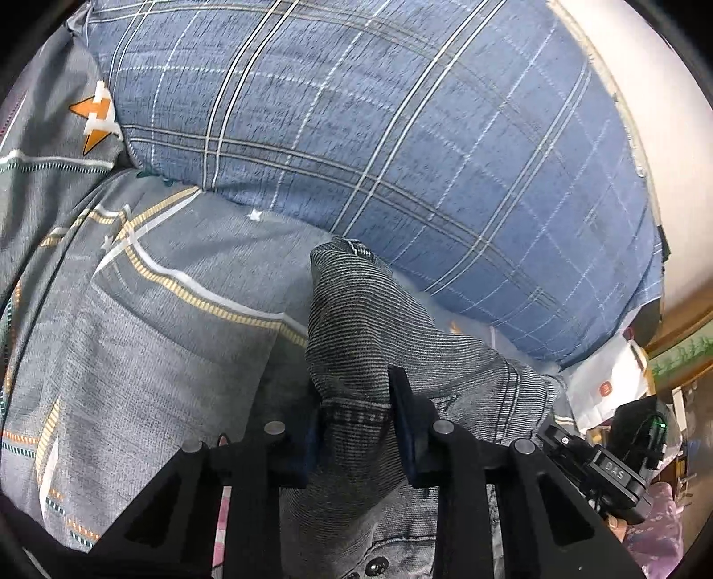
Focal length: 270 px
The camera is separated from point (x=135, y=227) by 0.166 metres.
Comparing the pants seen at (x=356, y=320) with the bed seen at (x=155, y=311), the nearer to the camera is the pants.
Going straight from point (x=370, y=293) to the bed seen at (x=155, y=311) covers 0.150 metres.
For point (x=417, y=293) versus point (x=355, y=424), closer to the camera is point (x=355, y=424).
